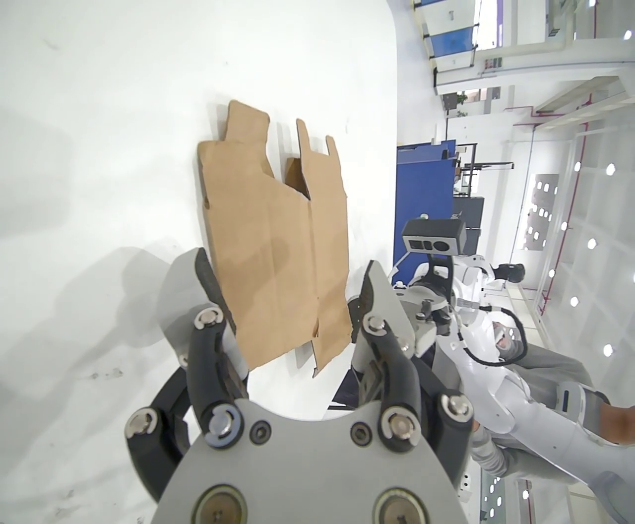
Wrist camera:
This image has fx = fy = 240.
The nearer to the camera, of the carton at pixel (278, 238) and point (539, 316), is the carton at pixel (278, 238).
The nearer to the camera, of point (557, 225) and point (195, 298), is point (195, 298).
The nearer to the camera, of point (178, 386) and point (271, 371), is point (178, 386).
